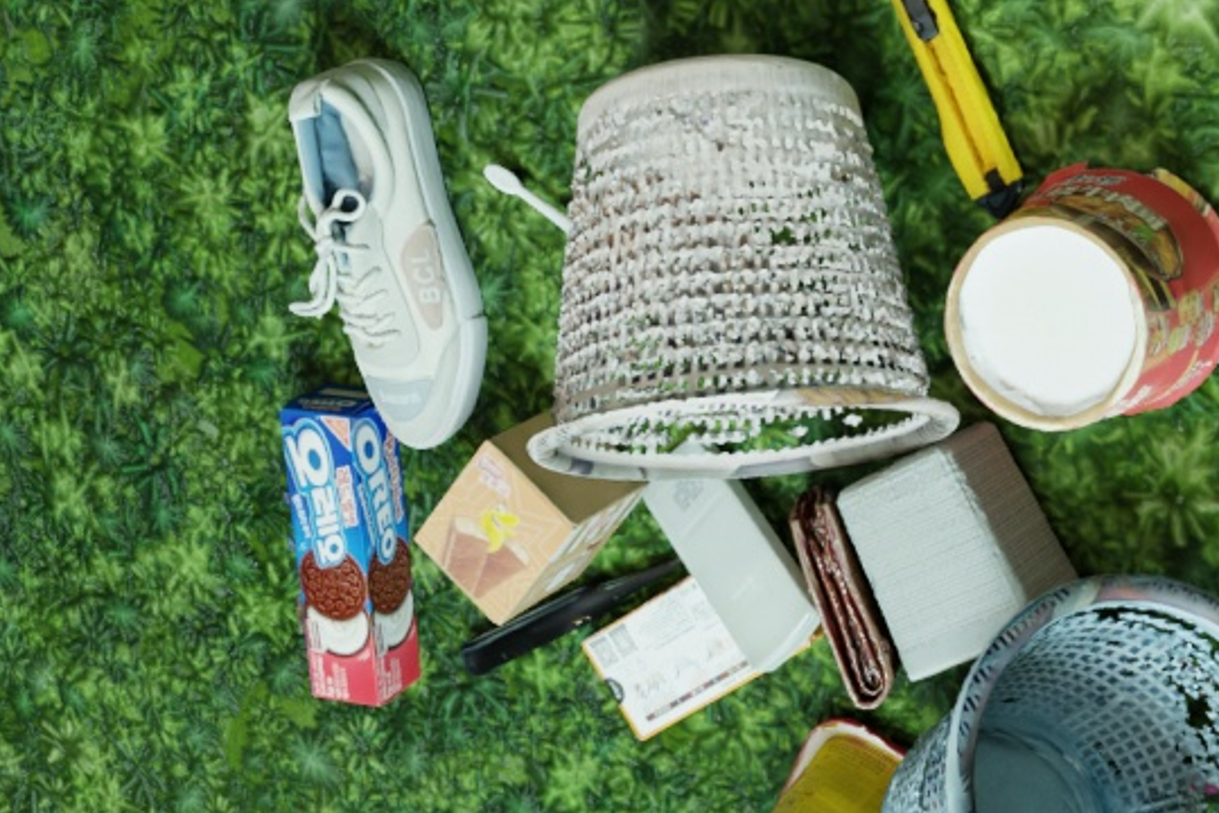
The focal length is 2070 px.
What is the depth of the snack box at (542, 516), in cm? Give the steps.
Opposite edges: (551, 414), (435, 562)
Physical size parallel to the image plane ≈ 11.6 cm
Size in pixels = √((551 − 435)² + (562 − 414)²) = 188 px
Depth = focal length × physical size ÷ size in pixels = 2070 × 11.6 ÷ 188 = 127.7 cm
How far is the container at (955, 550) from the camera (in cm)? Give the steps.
Opposite edges: (887, 465), (982, 653)
Physical size parallel to the image plane ≈ 11.9 cm
Size in pixels = √((982 − 887)² + (653 − 465)²) = 211 px
Depth = focal length × physical size ÷ size in pixels = 2070 × 11.9 ÷ 211 = 116.7 cm
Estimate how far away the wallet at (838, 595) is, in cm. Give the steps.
Opposite edges: (805, 490), (882, 701)
Physical size parallel to the image plane ≈ 13.0 cm
Size in pixels = √((882 − 805)² + (701 − 490)²) = 225 px
Depth = focal length × physical size ÷ size in pixels = 2070 × 13.0 ÷ 225 = 119.6 cm
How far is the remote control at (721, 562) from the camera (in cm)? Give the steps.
Opposite edges: (661, 477), (782, 664)
Physical size parallel to the image plane ≈ 13.3 cm
Size in pixels = √((782 − 661)² + (664 − 477)²) = 223 px
Depth = focal length × physical size ÷ size in pixels = 2070 × 13.3 ÷ 223 = 123.5 cm
